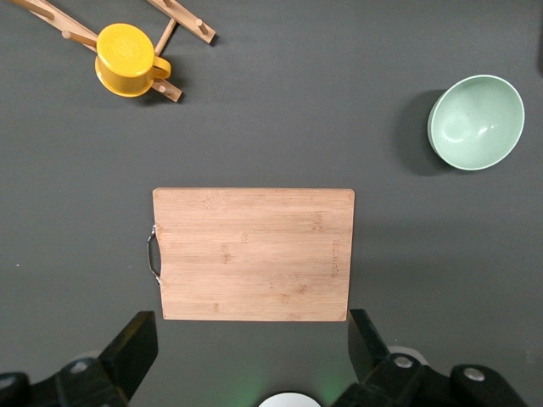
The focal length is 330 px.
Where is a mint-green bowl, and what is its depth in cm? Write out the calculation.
Location: (475, 121)
Edge pixels: (445, 91), (508, 154)
Span in pixels = sqrt((508 - 445)^2 + (154 - 91)^2) = 89 px
Actual span ≈ 13.3 cm
Distance from the camera = focal length * actual span / span in pixels = 330 * 13.3 / 89 = 49.3 cm
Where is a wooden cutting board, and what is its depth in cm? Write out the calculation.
Location: (254, 252)
Edge pixels: (159, 253), (351, 255)
Span in pixels = sqrt((351 - 159)^2 + (255 - 253)^2) = 192 px
Actual span ≈ 33.0 cm
Distance from the camera = focal length * actual span / span in pixels = 330 * 33.0 / 192 = 56.7 cm
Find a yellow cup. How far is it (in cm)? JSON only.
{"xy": [125, 58], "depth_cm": 40.8}
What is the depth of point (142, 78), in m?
0.431
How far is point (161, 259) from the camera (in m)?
0.569
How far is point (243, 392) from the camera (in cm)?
63.9
